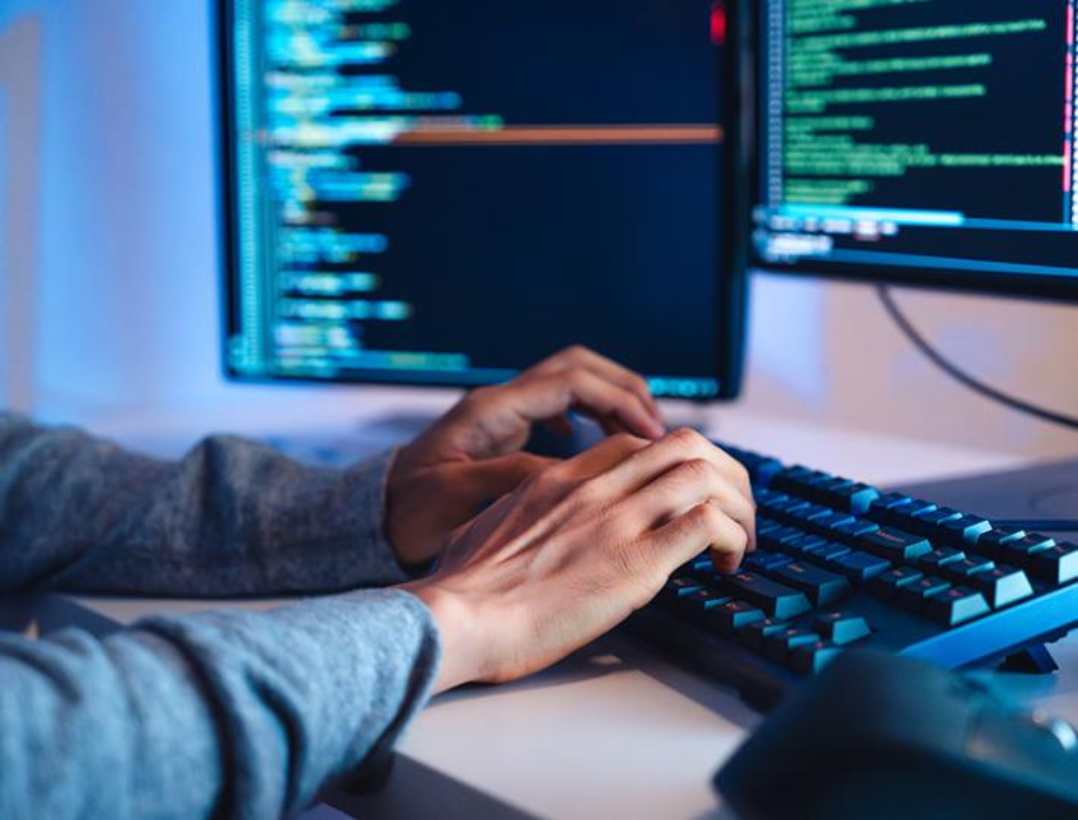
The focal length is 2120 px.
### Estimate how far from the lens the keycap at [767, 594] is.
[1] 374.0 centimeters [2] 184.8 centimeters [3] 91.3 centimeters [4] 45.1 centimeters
3

